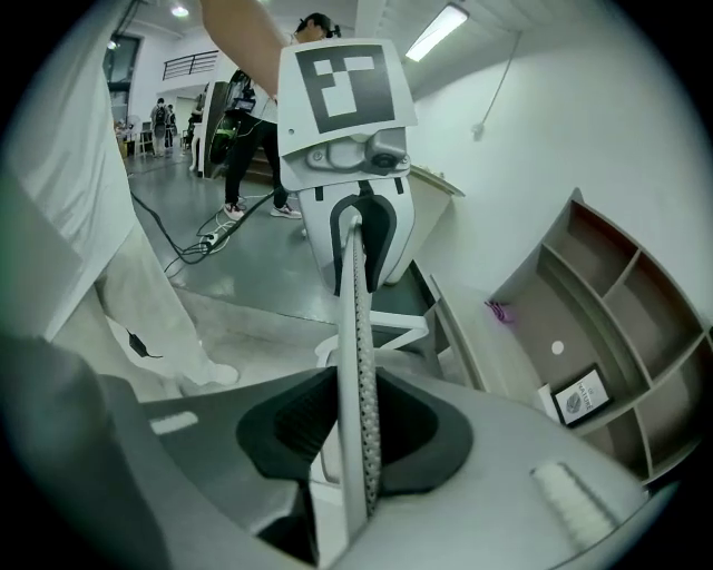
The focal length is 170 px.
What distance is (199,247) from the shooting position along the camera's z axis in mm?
815

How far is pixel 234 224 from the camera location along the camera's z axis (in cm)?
110.3

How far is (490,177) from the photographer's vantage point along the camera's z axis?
2.585 ft

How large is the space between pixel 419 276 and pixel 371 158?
4.504 ft

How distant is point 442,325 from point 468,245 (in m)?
0.693

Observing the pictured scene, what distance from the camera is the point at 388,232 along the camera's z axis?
0.147 metres

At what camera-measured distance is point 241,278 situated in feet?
2.641

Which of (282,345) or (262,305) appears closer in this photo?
(262,305)

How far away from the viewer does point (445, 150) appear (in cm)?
125.9

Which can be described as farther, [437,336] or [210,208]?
[210,208]

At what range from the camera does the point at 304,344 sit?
0.903 metres

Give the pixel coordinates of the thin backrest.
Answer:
[353,313]

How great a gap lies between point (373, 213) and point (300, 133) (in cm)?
10.6

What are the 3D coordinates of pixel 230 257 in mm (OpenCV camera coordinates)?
(-757, -169, 874)

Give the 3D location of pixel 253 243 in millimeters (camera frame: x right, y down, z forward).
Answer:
(-699, -291, 1035)

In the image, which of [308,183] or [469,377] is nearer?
[308,183]

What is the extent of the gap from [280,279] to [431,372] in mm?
957

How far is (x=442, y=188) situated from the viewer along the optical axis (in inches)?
29.83
